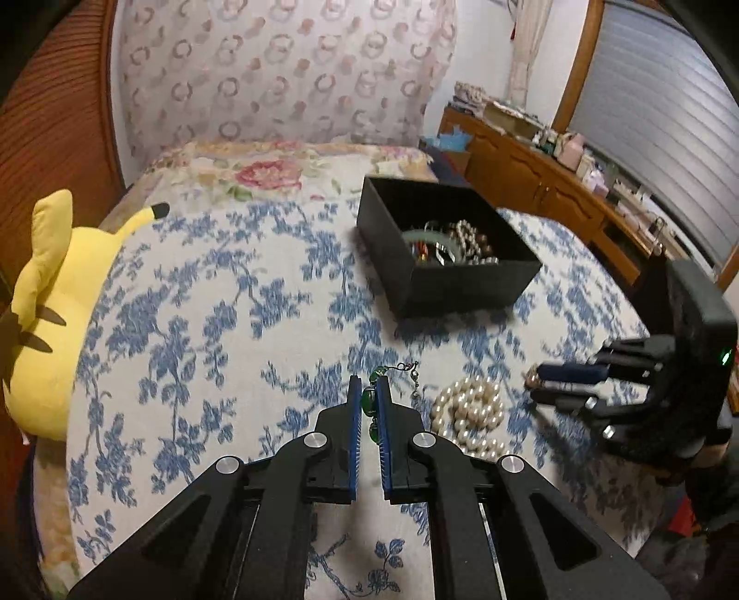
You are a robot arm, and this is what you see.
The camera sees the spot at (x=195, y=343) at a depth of 0.171 meters.
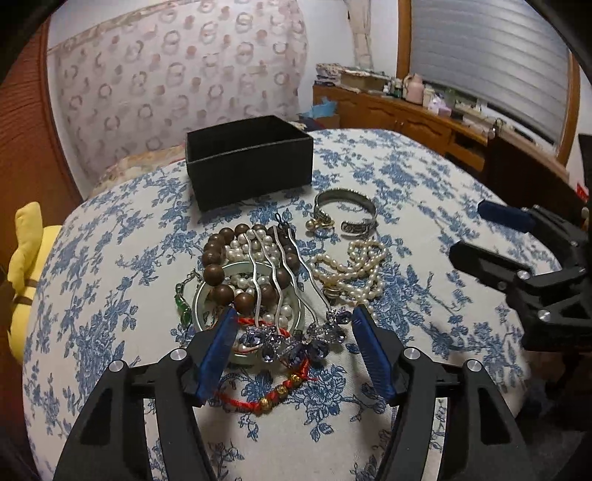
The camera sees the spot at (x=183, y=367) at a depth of 0.065 meters.
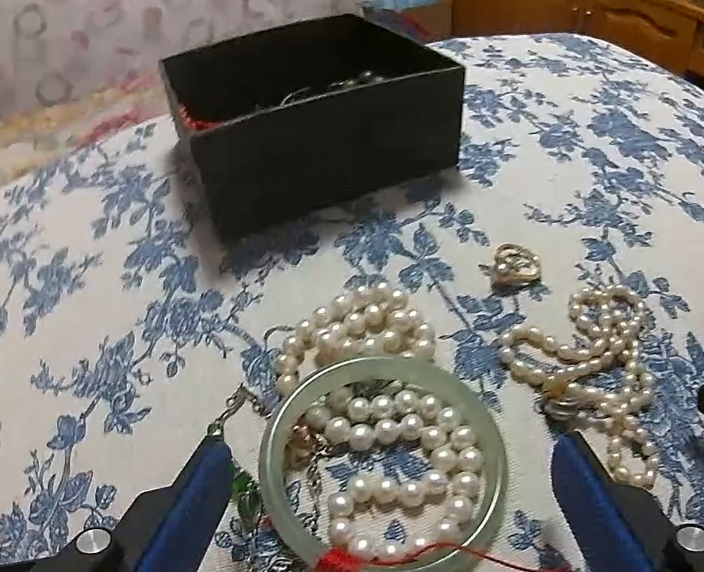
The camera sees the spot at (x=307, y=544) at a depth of 0.116 meters.
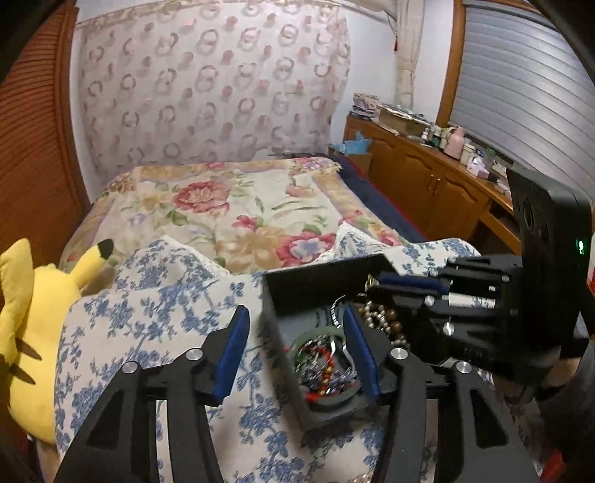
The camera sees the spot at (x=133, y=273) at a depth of 0.482 meters.
